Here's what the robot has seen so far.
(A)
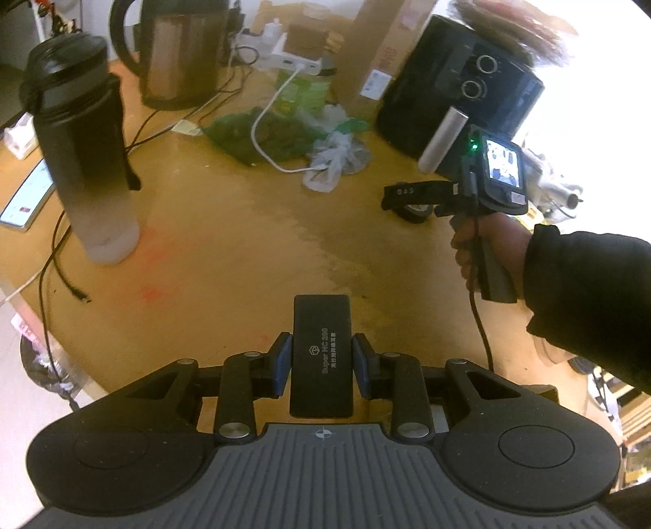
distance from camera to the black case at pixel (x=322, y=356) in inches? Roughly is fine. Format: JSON {"value_in": 5}
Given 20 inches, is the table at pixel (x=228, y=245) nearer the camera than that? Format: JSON {"value": true}
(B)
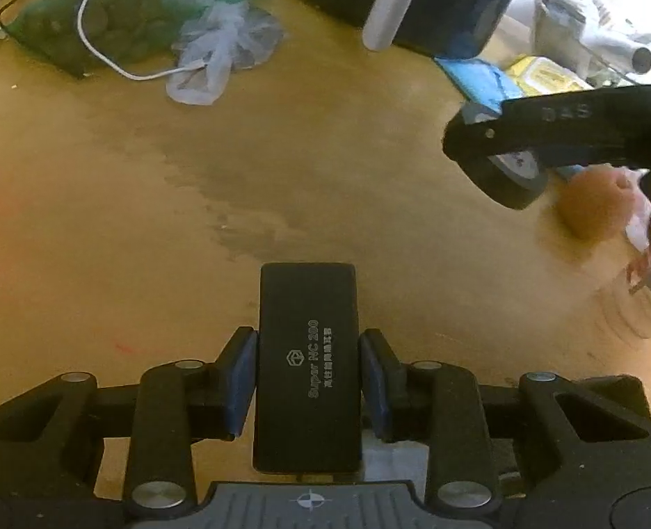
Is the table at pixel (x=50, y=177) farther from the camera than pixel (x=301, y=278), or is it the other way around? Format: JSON {"value": "table at pixel (x=50, y=177)"}
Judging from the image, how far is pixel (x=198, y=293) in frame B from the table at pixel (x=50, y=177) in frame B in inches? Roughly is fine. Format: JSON {"value_in": 6}
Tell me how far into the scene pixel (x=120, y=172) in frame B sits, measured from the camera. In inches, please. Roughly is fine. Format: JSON {"value_in": 14}
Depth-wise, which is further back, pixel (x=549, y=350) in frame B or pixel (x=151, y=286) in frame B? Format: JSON {"value": "pixel (x=549, y=350) in frame B"}
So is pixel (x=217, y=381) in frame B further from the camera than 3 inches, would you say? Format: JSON {"value": true}
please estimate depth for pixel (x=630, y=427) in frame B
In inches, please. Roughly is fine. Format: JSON {"value_in": 3}
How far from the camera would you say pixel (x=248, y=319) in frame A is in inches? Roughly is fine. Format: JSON {"value_in": 11}
